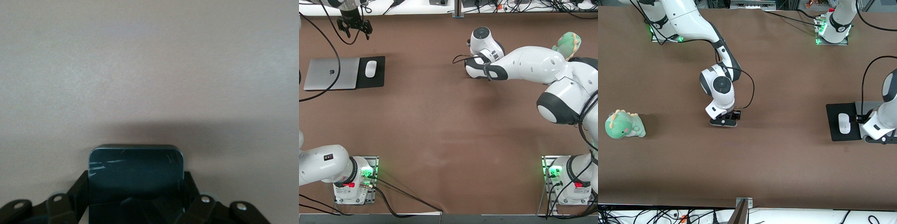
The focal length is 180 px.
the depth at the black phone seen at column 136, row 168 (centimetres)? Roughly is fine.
Depth: 13 cm.
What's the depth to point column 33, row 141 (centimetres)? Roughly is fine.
The camera is 15 cm from point column 33, row 141.
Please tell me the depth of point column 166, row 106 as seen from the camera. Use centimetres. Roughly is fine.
Around 15 cm.
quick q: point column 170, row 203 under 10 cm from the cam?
nope
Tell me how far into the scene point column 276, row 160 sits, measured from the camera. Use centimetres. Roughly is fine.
Estimated at 16 cm.
